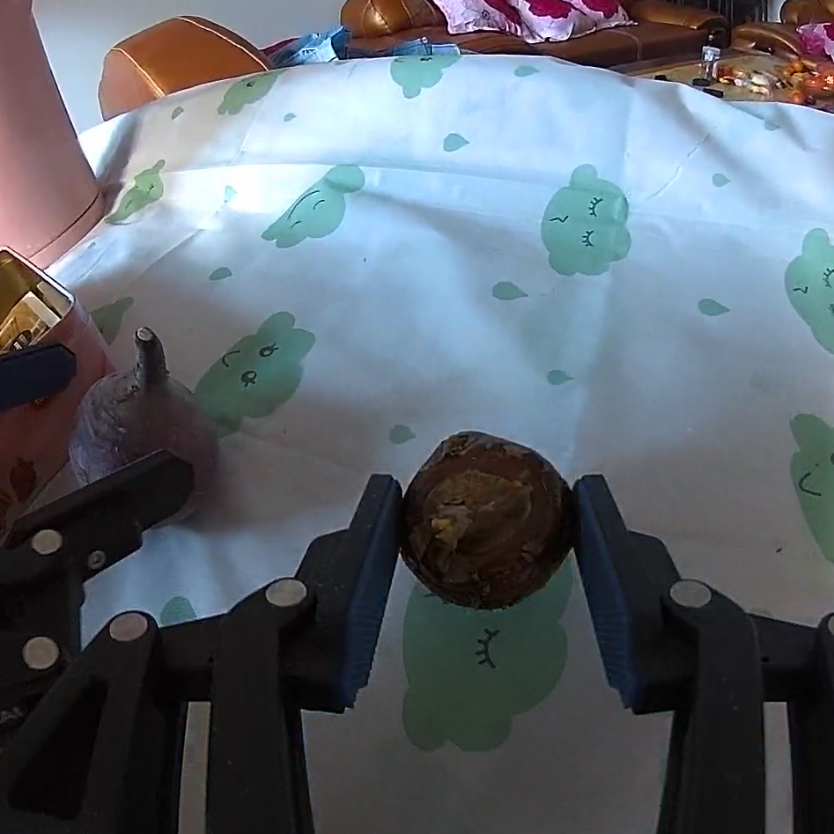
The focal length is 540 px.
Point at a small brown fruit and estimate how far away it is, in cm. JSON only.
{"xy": [488, 533], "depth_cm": 10.3}
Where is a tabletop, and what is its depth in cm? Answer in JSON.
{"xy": [653, 361], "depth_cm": 18.9}
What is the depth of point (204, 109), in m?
0.328
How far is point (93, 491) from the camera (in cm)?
9.7
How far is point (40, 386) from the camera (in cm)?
14.3
